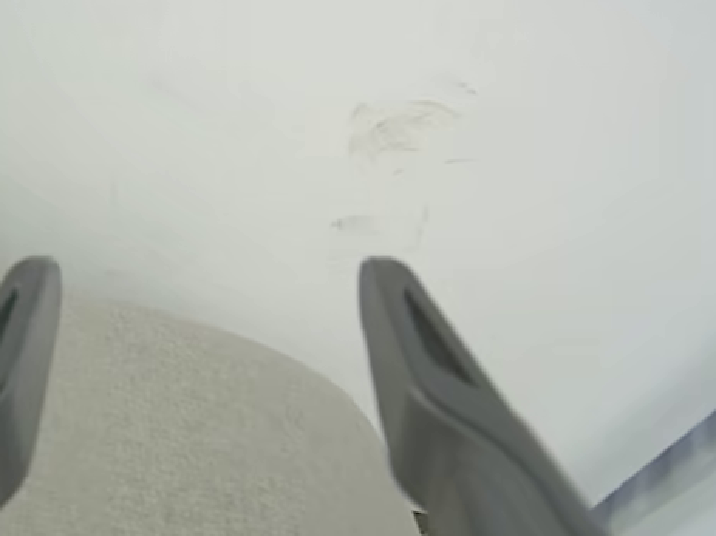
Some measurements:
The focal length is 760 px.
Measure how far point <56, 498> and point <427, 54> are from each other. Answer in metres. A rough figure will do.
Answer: approx. 0.41 metres
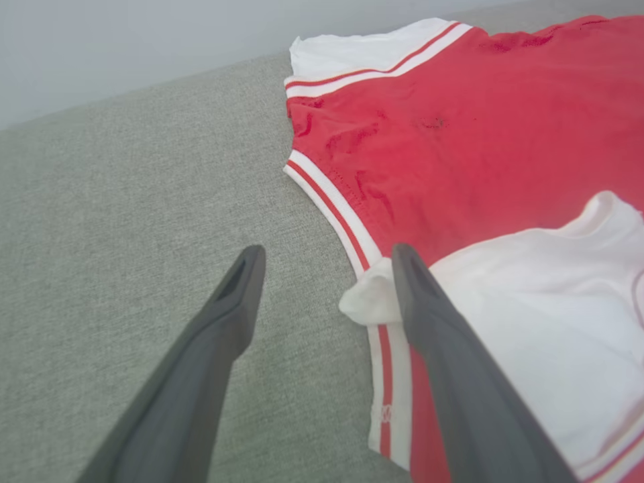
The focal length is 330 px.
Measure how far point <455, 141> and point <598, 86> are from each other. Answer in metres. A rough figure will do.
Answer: approx. 0.13 metres
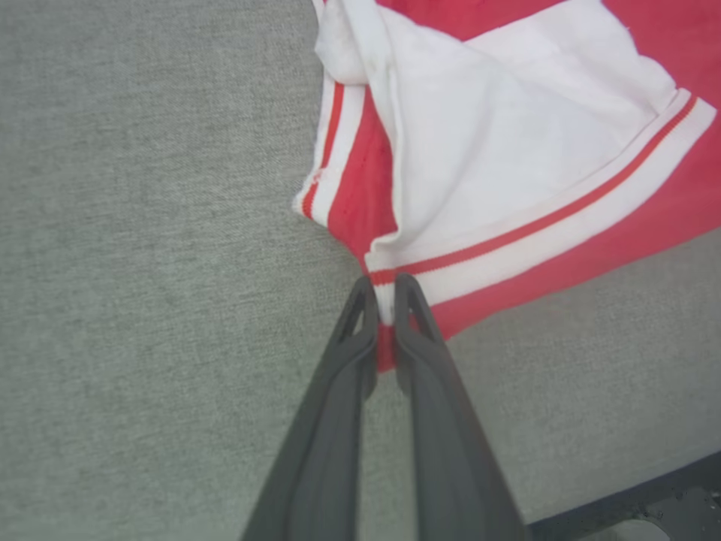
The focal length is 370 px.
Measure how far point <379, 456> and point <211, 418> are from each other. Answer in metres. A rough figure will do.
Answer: approx. 0.06 metres
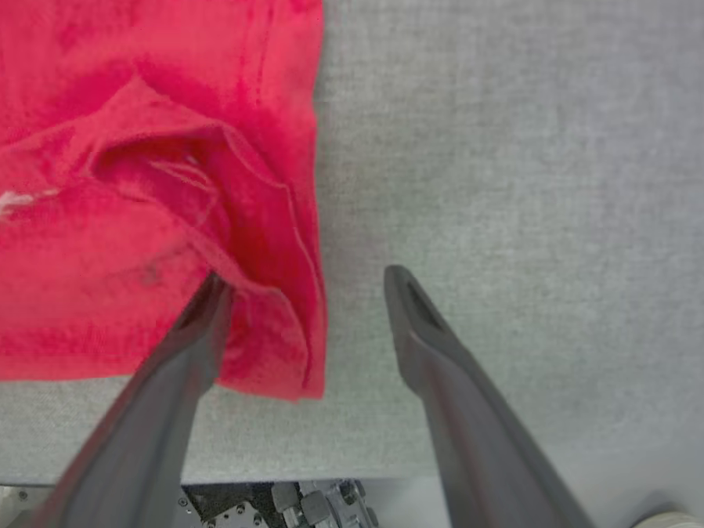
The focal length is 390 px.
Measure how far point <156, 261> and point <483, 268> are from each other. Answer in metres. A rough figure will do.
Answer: approx. 0.09 metres
